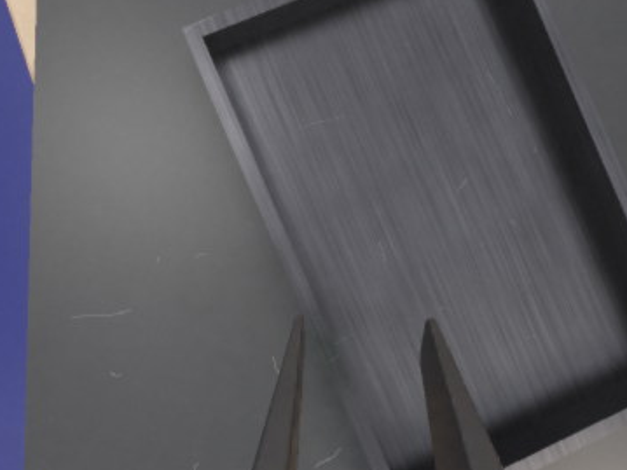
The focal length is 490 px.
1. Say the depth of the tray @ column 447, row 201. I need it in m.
approx. 0.237 meters
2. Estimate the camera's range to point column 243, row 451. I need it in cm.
approx. 23.5 centimeters
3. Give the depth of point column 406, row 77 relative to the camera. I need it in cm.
approx. 23.6 centimeters
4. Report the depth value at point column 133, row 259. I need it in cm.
approx. 23.2 centimeters
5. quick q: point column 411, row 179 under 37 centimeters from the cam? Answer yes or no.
yes
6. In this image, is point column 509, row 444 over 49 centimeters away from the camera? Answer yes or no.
no
